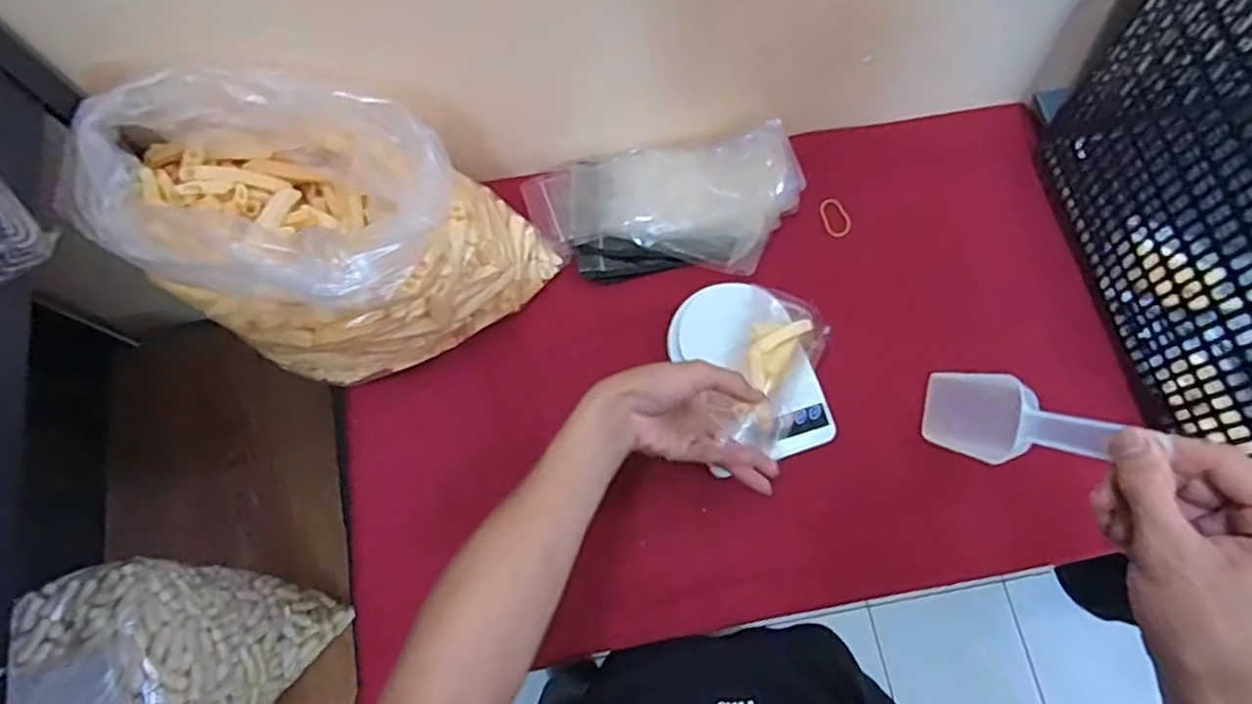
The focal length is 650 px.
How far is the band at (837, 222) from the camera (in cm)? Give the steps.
Edge pixels: (824, 199), (845, 237)
True size ≈ 4.8 cm
Size in the image = √((845 - 824)² + (237 - 199)²) = 43 px
Distance = focal length · true size / size in the image = 650 · 4.8 / 43 = 72.6 cm
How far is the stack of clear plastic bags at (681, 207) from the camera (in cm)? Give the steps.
Edge pixels: (544, 236), (806, 180)
True size ≈ 28.2 cm
Size in the image = √((806 - 544)² + (236 - 180)²) = 268 px
Distance = focal length · true size / size in the image = 650 · 28.2 / 268 = 68.4 cm
